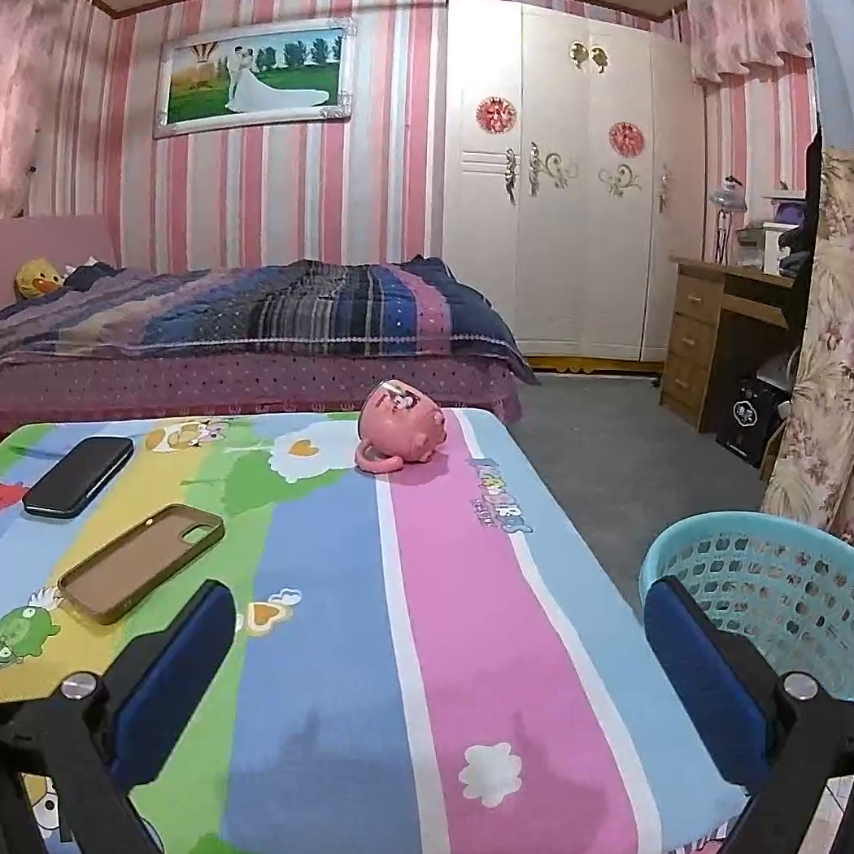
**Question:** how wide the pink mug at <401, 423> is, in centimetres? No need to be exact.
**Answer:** My estimate is 9 centimetres.

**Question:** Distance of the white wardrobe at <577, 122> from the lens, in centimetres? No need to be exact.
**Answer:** 226 centimetres or so.

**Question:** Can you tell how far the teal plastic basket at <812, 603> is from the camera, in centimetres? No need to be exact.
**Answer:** It's about 37 centimetres away.

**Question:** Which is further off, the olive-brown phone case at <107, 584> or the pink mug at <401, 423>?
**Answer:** the pink mug

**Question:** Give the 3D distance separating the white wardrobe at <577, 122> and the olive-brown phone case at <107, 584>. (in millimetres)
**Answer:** Looks like 2839 millimetres.

